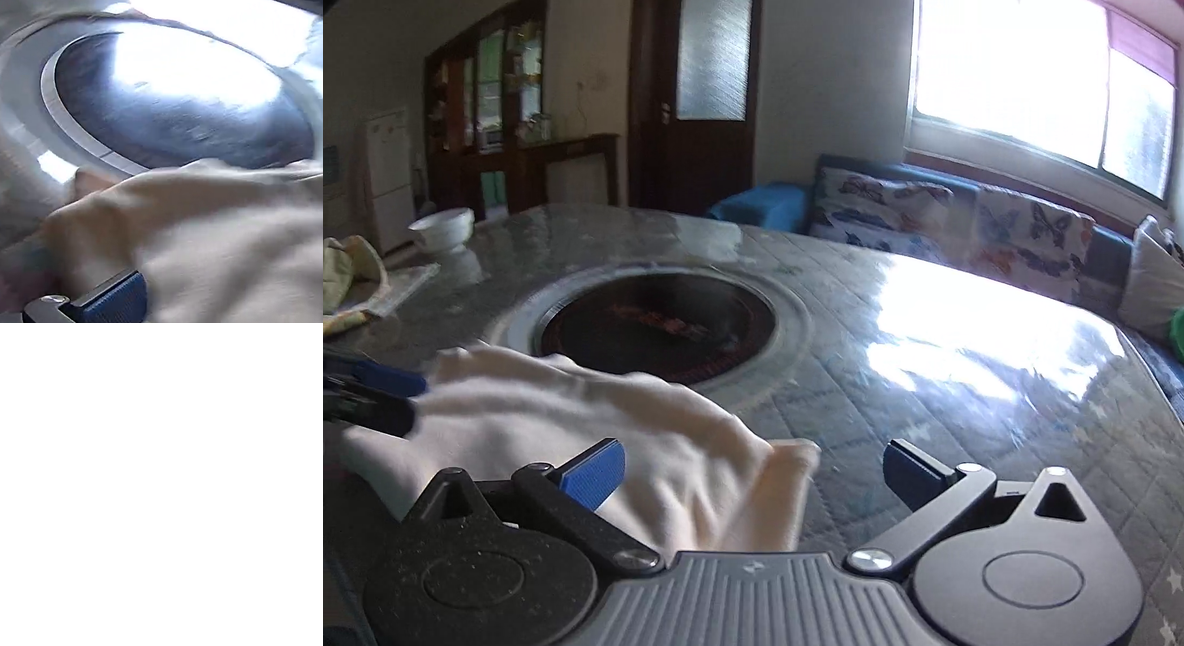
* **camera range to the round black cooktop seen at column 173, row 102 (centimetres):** 32
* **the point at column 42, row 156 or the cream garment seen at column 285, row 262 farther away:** point at column 42, row 156
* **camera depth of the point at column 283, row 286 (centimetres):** 18
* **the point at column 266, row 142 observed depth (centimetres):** 31
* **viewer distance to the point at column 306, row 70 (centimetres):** 45
